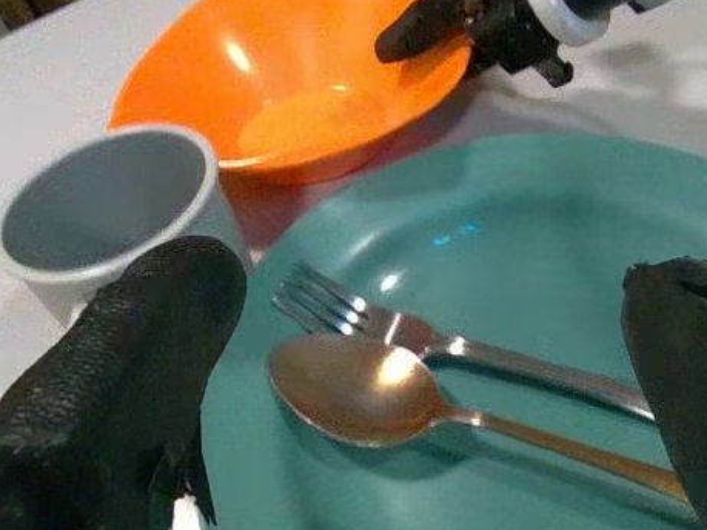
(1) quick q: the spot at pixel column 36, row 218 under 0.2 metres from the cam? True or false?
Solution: False.
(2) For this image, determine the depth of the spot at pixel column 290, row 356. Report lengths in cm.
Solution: It's 22.8 centimetres away.
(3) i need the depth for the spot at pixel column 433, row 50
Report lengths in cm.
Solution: It's 32.7 centimetres away.
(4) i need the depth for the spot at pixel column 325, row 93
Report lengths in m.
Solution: I'd estimate 0.390 metres.
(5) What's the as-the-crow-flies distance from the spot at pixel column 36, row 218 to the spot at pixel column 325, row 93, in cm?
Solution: approx 20.1 centimetres
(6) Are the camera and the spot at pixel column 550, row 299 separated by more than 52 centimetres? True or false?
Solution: False.
